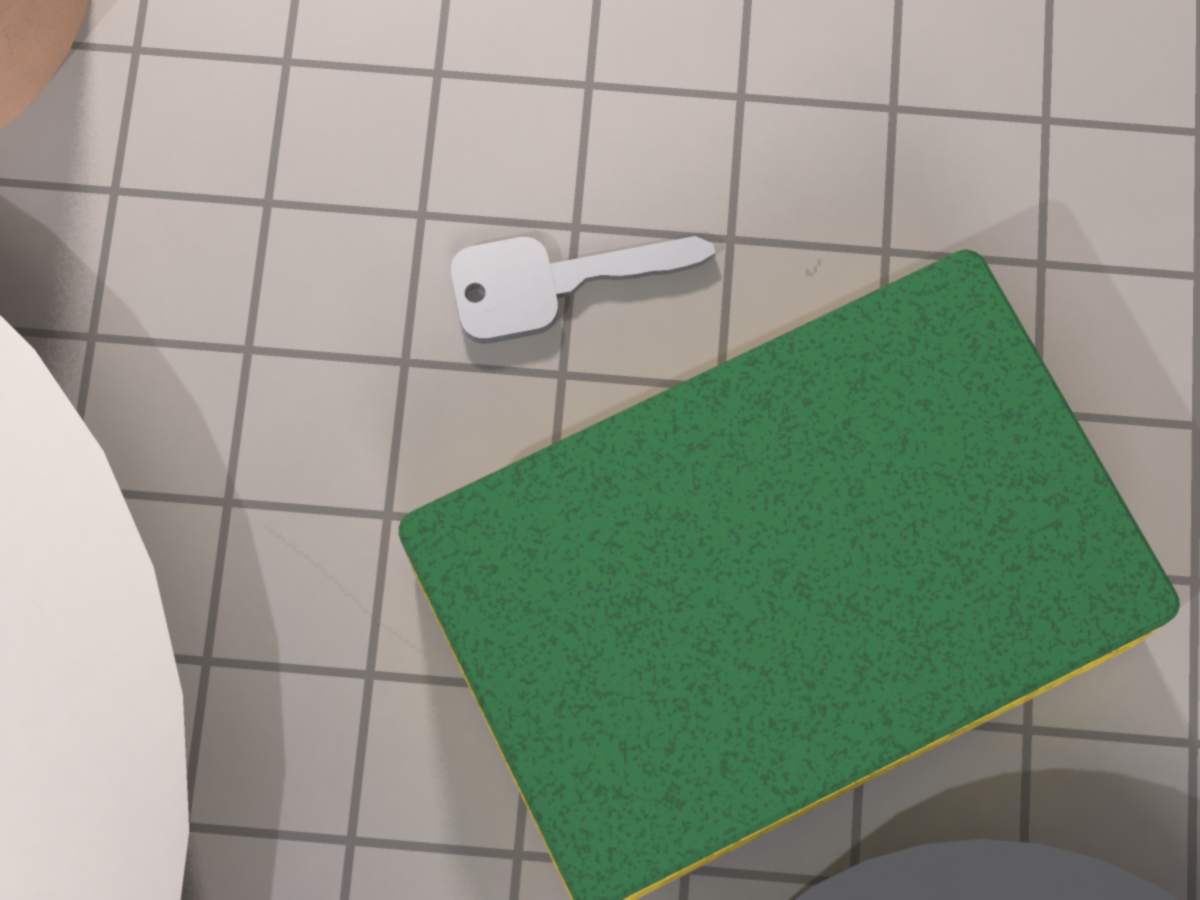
Q: I'd like to know the distance between the sponge at (783, 578) and the key at (540, 283).
A: 3.1 in.
Q: From this vantage point, how far off is the sponge at (783, 578)?
A: 14.0 in.
Q: distance from camera to the spot at pixel (679, 202)?
A: 15.9 in.
Q: Camera-to-key at (540, 283) range?
A: 15.6 in.
